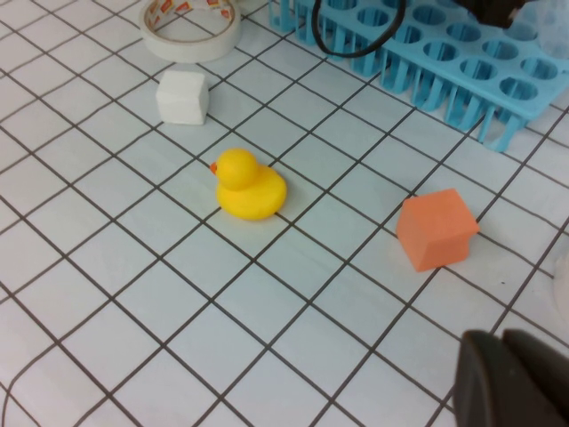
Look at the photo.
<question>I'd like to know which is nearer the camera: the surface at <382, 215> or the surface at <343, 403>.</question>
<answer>the surface at <343, 403></answer>
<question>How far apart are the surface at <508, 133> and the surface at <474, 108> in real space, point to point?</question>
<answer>approximately 3.2cm</answer>
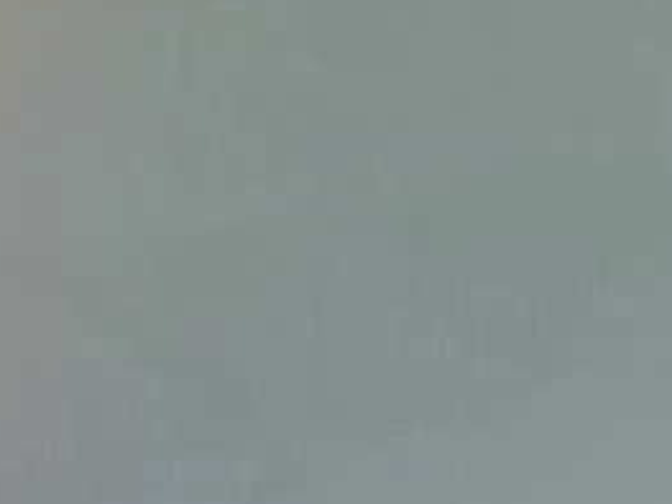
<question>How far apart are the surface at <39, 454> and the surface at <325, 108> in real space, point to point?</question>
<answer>approximately 19.7cm</answer>
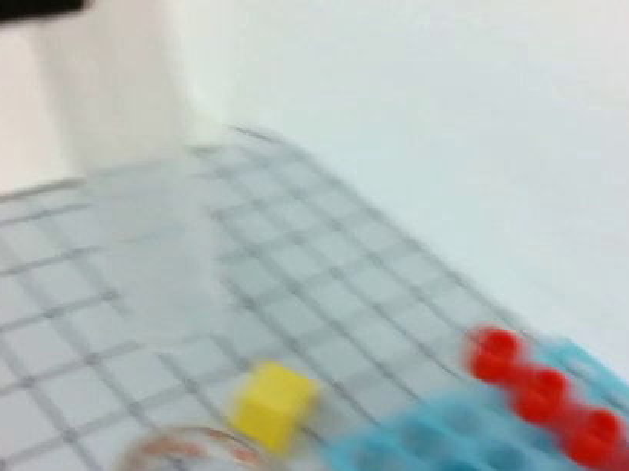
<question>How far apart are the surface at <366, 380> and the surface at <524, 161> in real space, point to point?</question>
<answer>approximately 19.0cm</answer>
